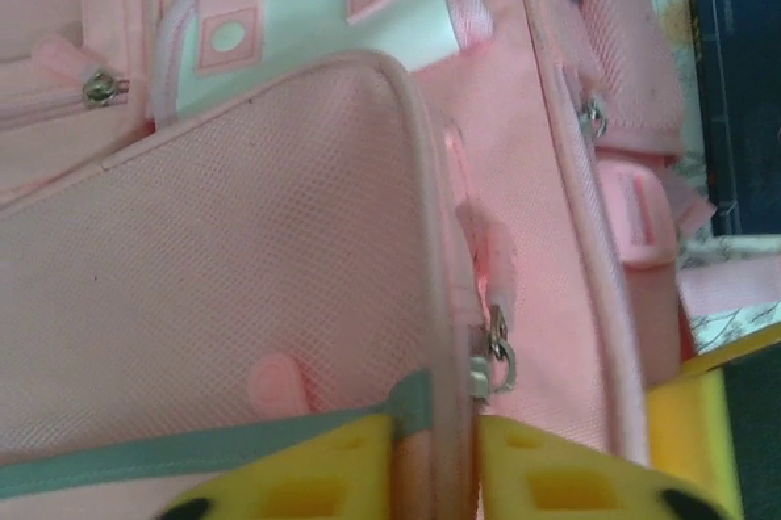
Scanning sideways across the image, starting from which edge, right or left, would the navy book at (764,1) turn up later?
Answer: left
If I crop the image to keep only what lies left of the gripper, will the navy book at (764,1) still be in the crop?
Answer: no
